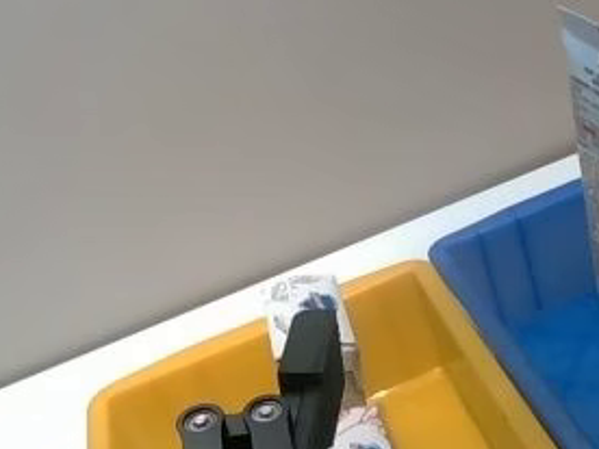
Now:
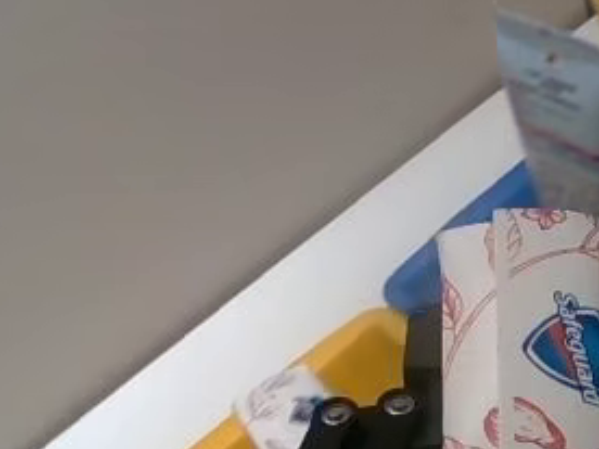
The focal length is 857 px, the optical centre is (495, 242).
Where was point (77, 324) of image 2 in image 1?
[194, 232]
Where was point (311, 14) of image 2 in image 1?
[461, 26]
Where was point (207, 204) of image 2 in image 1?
[329, 166]
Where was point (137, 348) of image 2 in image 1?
[239, 271]
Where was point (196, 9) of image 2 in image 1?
out of view
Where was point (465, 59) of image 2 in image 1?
out of view
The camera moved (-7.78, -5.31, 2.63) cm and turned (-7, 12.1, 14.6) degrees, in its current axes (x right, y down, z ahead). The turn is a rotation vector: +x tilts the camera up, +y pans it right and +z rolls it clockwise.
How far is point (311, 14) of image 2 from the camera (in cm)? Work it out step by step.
Match in image 1: (461, 26)
Lens distortion: small
With the camera's turn undone = (461, 26) rotated by (7, -12.1, -14.6) degrees = (199, -58)
Shift in x = 199 − 311 = -112 px
Pixels from centre = 199 − 495 = -296 px
Depth = (focal length × move right − pixels from centre × move ahead) / shift = (857 × (-7.78) − (-296) × 2.63) / (-112) = (-6667.46 − (-778.48)) / (-112) = -5888.98 / (-112) = 52.6 cm
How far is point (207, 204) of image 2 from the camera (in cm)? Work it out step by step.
Match in image 1: (329, 166)
Lens distortion: small
With the camera's turn undone = (329, 166) rotated by (7, -12.1, -14.6) degrees = (98, 123)
Shift in x = 98 − 207 = -109 px
Pixels from centre = 98 − 495 = -397 px
Depth = (focal length × move right − pixels from centre × move ahead) / shift = (857 × (-7.78) − (-397) × 2.63) / (-109) = (-6667.46 − (-1044.11)) / (-109) = -5623.35 / (-109) = 51.6 cm
